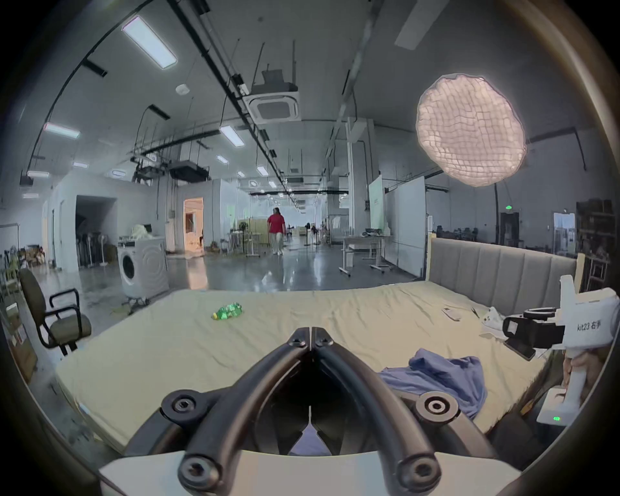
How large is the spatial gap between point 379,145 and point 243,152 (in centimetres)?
557.4

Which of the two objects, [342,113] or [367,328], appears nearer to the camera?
[367,328]

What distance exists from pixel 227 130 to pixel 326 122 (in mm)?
3834

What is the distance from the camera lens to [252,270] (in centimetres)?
402.2

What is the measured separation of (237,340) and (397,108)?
7168mm

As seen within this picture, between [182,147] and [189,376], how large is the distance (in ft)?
27.111

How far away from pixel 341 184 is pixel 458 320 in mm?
7504

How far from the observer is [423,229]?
8.863ft

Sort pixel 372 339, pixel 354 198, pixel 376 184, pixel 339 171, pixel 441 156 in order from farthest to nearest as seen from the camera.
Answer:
pixel 339 171 → pixel 354 198 → pixel 376 184 → pixel 441 156 → pixel 372 339

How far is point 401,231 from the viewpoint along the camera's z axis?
3570 millimetres

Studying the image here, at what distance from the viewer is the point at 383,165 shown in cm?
654.6

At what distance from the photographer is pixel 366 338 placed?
651 mm

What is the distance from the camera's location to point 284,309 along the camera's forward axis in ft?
3.127

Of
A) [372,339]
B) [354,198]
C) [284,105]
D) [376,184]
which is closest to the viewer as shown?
[372,339]

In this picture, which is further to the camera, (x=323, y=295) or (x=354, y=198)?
(x=354, y=198)

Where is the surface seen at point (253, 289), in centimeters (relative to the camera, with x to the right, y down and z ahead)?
(-90.7, 64.6, 281.4)

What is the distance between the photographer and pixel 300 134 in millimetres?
6559

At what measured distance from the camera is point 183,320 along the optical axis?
729 millimetres

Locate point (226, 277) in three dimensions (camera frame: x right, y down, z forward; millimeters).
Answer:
(-1678, 575, 3421)

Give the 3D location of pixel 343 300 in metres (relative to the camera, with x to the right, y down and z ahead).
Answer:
(0.198, 0.310, 1.074)

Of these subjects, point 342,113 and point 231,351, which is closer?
point 231,351

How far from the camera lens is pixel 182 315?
774 millimetres

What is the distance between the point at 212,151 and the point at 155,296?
22.140 ft
